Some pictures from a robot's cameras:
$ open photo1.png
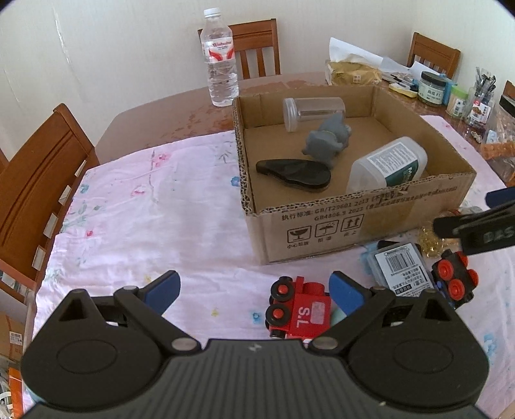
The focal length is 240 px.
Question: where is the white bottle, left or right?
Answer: right

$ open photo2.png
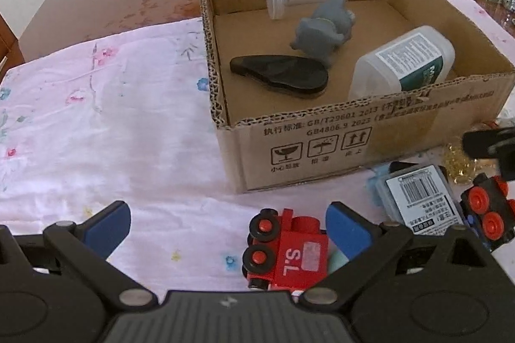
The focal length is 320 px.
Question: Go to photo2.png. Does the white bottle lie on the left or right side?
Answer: right

